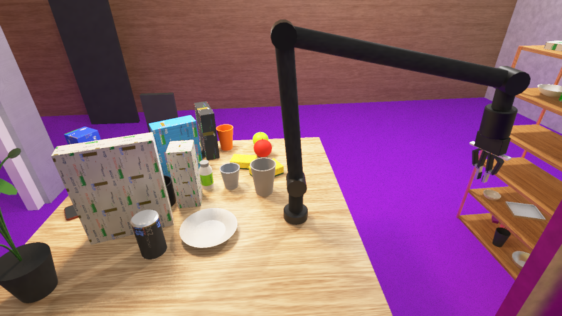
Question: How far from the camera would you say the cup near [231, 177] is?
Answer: In this image, the depth of the cup near [231, 177] is roughly 103.3 cm.

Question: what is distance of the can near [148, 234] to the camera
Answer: In camera coordinates, the can near [148, 234] has a depth of 75.1 cm.

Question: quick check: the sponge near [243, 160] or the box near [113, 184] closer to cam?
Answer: For the sponge near [243, 160] versus the box near [113, 184], closer to the camera is the box.

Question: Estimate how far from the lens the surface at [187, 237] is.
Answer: The surface at [187, 237] sits 84.8 cm from the camera.

